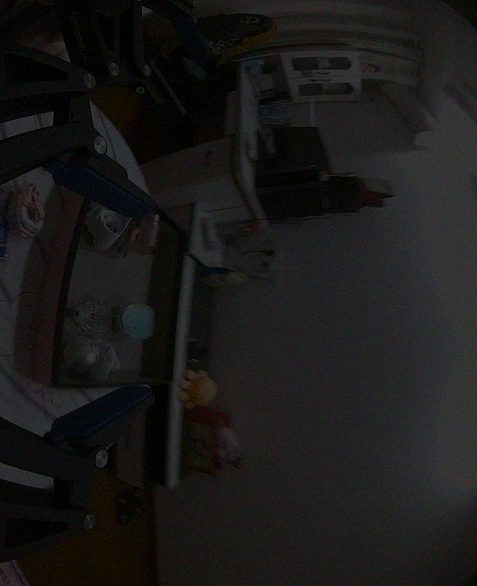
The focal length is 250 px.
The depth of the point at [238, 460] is 46.0 inches.
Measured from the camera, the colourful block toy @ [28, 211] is 7.1 inches away.
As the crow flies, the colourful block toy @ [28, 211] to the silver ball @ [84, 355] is 6.8 inches.
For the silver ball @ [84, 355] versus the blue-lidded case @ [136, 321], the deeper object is the blue-lidded case.
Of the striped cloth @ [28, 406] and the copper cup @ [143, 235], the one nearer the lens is the striped cloth.
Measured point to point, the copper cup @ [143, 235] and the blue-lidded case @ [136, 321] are 4.9 inches apart.
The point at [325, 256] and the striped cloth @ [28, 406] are 57.3 inches apart.
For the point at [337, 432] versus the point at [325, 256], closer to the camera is the point at [337, 432].
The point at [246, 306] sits 56.6 inches from the camera.
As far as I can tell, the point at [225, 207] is 51.4 inches from the camera.
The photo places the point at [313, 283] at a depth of 53.7 inches.
